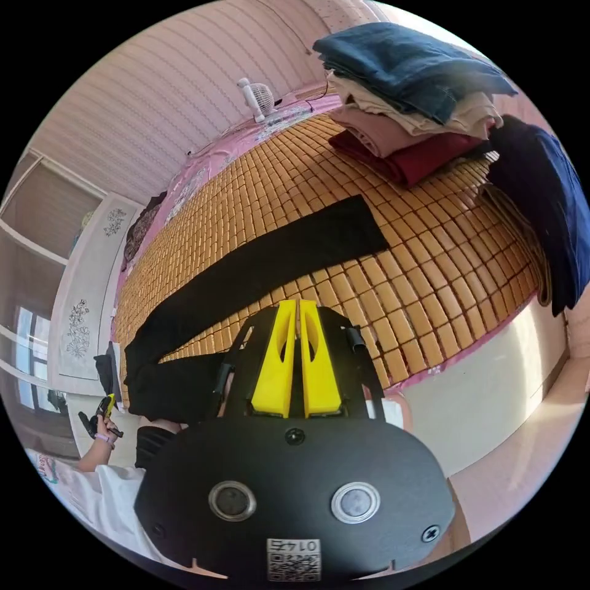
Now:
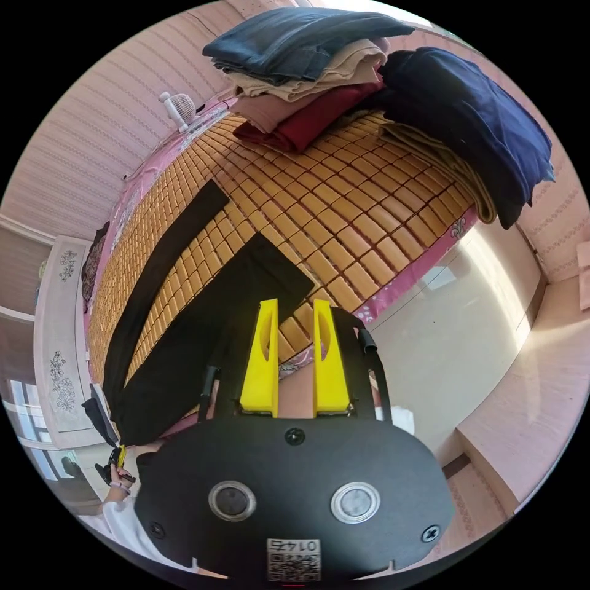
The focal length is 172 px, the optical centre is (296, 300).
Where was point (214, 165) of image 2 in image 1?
[304, 168]
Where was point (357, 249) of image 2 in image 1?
[451, 310]
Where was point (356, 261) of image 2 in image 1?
[447, 321]
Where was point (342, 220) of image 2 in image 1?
[443, 277]
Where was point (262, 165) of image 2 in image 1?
[364, 187]
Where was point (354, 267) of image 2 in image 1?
[445, 327]
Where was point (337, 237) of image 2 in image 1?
[436, 293]
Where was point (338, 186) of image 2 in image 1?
[442, 239]
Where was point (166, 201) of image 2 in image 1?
[243, 191]
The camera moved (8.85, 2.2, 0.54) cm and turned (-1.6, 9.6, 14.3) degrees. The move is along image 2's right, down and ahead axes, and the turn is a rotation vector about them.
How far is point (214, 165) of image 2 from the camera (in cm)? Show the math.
In image 1: (304, 168)
Lens distortion: too large to triangulate
Depth by eye ~ 32.3 cm
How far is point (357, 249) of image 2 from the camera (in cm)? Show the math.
In image 1: (451, 310)
Lens distortion: too large to triangulate
Depth by eye ~ 18.6 cm
